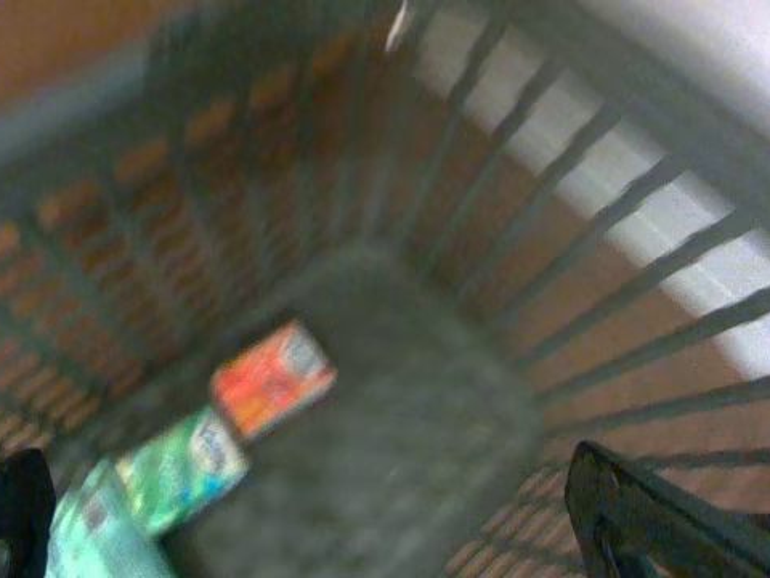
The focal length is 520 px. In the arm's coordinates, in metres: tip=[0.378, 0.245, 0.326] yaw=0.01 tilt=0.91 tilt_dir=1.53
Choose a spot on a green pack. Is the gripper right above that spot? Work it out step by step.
Green pack: pixel (182, 471)
Where the gripper would land: (283, 525)
Offset right in the picture ≈ -0.070 m
Offset up in the picture ≈ 0.032 m
Picture right, in the arm's axes = (cos(yaw), sin(yaw)) = (cos(0.01), sin(0.01)) = (1.000, 0.010)
Picture up, in the arm's axes = (-sin(yaw), cos(yaw)) = (-0.010, 1.000)
Move = offset right × picture right + offset up × picture up = -0.070 × (1.000, 0.010) + 0.032 × (-0.010, 1.000) = (-0.070, 0.031) m
Goal = tip + move = (0.378, 0.245) + (-0.070, 0.031) = (0.308, 0.276) m
Distance to move = √((-0.070)² + 0.031²) = 0.077 m
Lined up (within 0.02 m)? 0.077 ≥ 0.02, so no
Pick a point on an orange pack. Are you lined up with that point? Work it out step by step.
Orange pack: pixel (278, 376)
Where the gripper would land: (283, 525)
Offset right in the picture ≈ -0.008 m
Offset up in the picture ≈ 0.098 m
Picture right, in the arm's axes = (cos(yaw), sin(yaw)) = (cos(0.01), sin(0.01)) = (1.000, 0.010)
Picture up, in the arm's axes = (-sin(yaw), cos(yaw)) = (-0.010, 1.000)
Move = offset right × picture right + offset up × picture up = -0.008 × (1.000, 0.010) + 0.098 × (-0.010, 1.000) = (-0.009, 0.098) m
Goal = tip + move = (0.378, 0.245) + (-0.009, 0.098) = (0.369, 0.343) m
Distance to move = √((-0.009)² + 0.098²) = 0.098 m
Lined up (within 0.02 m)? 0.098 ≥ 0.02, so no
